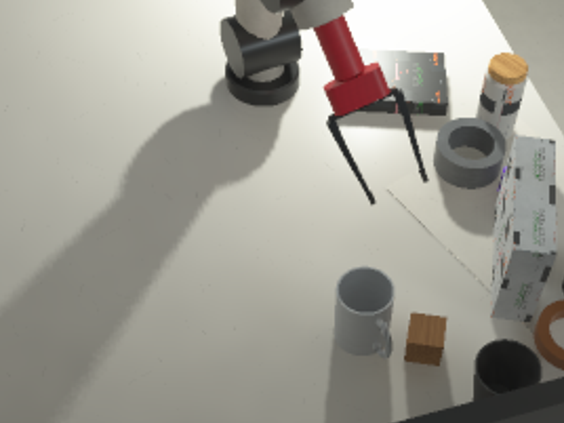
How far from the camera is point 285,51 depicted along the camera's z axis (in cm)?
145.9

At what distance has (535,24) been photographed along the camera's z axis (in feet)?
8.683

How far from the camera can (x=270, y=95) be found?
1.493 m

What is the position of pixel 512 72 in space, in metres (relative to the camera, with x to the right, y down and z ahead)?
(0.363, -0.219, 1.357)

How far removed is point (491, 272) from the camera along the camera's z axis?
1.278m

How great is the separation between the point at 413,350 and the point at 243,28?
0.600m

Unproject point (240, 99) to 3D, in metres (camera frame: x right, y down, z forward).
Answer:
(-0.066, -0.187, 1.515)

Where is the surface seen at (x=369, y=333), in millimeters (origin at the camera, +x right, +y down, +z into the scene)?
(117, 163, 1146)

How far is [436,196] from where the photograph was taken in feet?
4.520

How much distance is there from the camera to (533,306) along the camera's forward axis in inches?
46.68

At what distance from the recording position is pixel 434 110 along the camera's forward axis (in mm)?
1491

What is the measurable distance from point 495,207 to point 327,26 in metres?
0.449

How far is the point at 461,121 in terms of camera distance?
141.9cm

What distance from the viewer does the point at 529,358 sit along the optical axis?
1086mm
